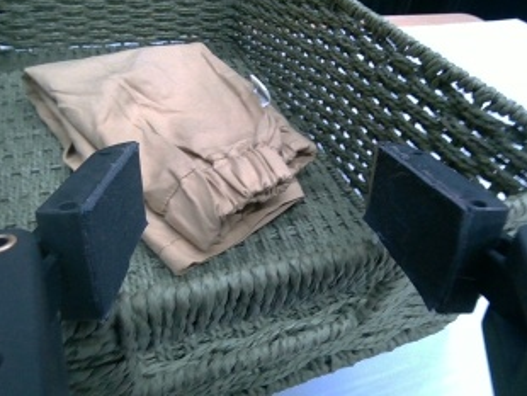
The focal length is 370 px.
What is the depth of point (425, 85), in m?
0.194
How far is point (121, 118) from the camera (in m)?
0.259
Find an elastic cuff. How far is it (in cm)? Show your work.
Position in the image: (245, 175)
Edges: (212, 192), (285, 163)
Size in pixels = √((285 − 212)² + (192 − 163)²) = 79 px
Real size ≈ 4.7 cm
Depth = focal length × real size ÷ size in pixels = 370 × 4.7 ÷ 79 = 22.0 cm
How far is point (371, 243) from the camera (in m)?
0.096
